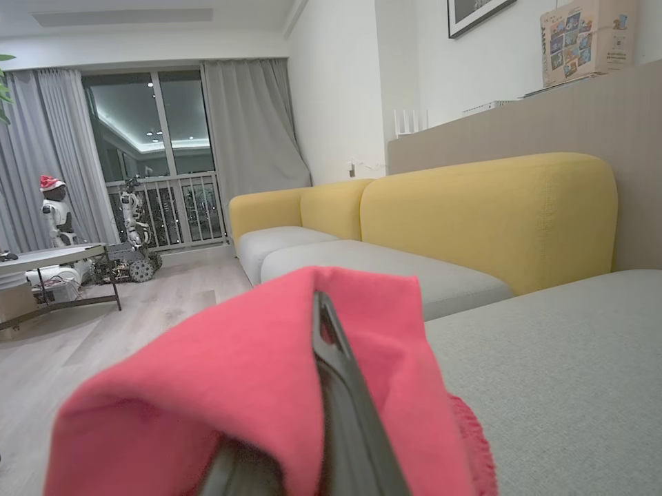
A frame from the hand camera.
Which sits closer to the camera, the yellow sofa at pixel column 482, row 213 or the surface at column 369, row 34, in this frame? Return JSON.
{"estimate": "yellow sofa at pixel column 482, row 213"}
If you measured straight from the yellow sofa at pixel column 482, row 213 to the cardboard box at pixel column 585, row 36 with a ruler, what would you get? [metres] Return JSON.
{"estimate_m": 0.69}
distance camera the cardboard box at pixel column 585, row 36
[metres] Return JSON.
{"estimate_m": 1.17}
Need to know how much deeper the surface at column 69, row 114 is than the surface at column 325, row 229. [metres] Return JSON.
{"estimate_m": 0.58}
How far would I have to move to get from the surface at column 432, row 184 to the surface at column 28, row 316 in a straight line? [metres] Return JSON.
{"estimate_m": 2.36}
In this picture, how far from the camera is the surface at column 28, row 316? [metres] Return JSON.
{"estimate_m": 1.90}
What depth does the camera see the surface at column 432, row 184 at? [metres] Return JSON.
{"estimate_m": 1.37}
